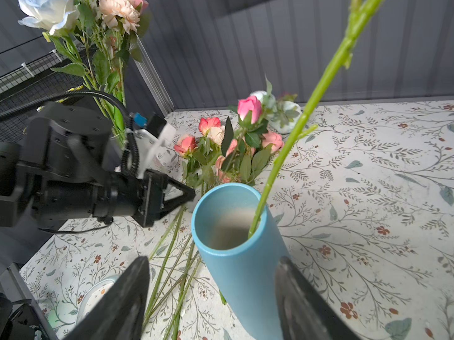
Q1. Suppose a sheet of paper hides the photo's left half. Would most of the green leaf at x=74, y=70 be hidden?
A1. yes

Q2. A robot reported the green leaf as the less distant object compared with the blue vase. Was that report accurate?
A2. no

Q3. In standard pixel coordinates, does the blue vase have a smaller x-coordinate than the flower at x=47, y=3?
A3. no

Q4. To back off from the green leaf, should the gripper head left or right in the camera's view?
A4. right

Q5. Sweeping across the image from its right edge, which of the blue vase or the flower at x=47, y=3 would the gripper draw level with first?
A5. the blue vase

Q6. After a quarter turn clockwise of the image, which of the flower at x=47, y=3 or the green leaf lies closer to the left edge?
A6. the green leaf

